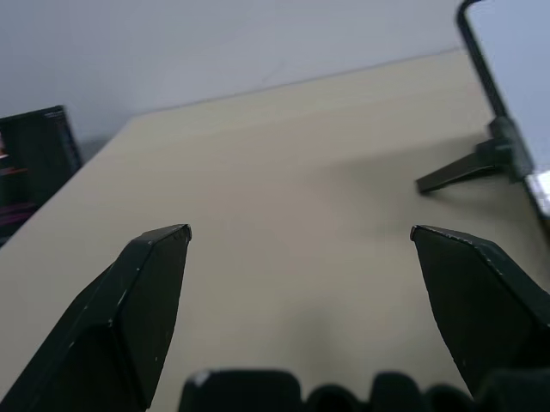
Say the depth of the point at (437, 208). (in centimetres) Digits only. 23
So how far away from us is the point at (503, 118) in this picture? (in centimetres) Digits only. 19
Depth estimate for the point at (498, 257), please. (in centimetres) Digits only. 7
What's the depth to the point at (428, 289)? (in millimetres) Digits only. 94
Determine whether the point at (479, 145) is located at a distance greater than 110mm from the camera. yes
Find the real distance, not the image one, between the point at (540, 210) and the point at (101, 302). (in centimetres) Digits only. 21
